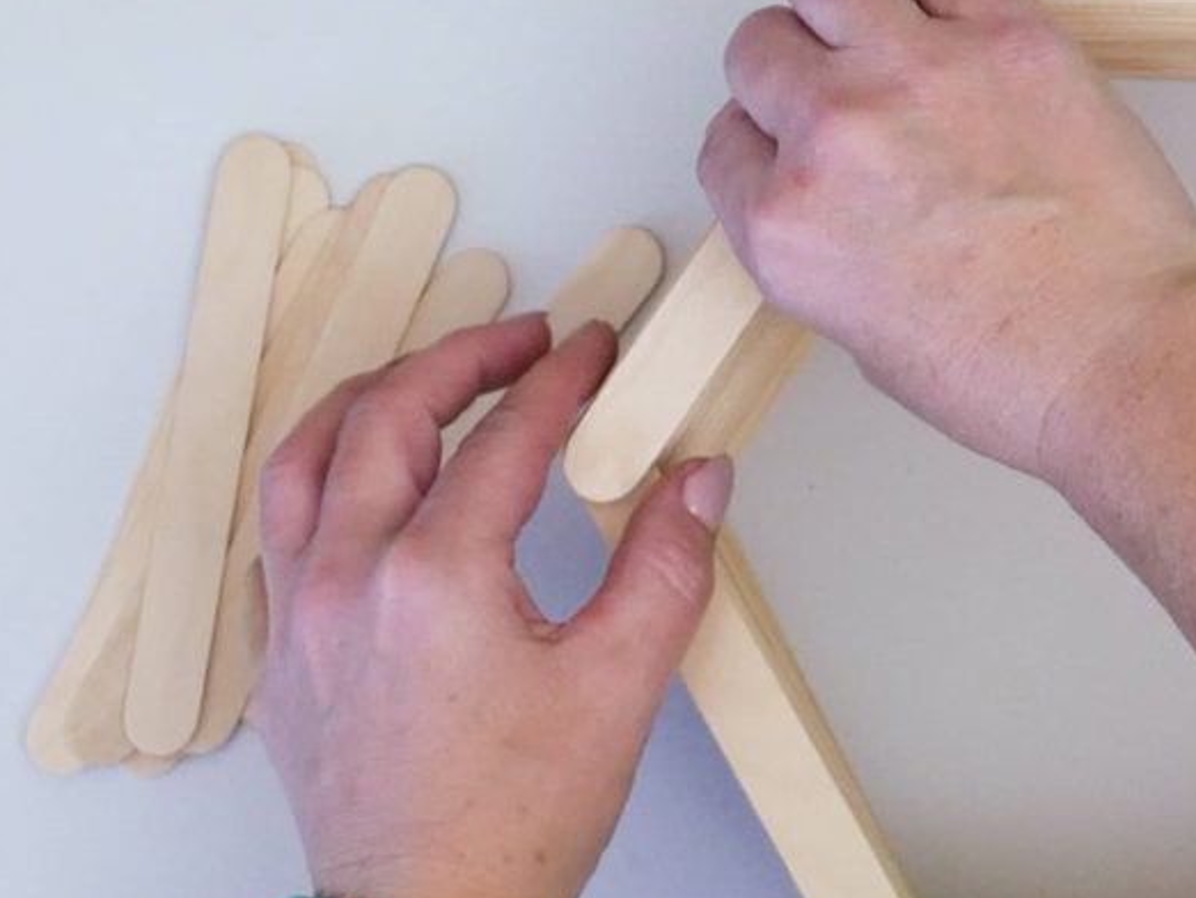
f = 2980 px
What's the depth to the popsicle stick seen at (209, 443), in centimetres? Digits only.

72.2

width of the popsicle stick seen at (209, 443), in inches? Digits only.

0.7

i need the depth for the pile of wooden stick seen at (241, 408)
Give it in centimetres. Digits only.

72.4

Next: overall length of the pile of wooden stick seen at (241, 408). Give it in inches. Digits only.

6.8

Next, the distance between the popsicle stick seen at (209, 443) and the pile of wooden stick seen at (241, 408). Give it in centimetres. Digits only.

1.2

